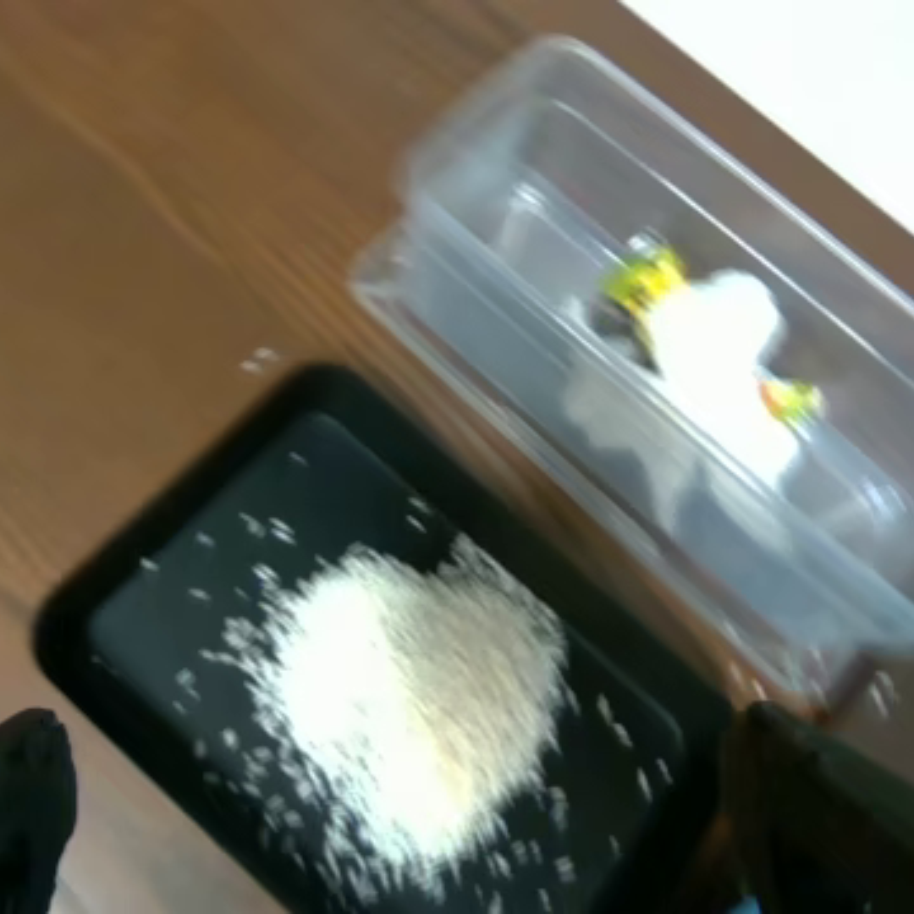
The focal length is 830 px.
the black tray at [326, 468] left or right of hand:
Left.
lens-to-black tray distance:
16.1 in.
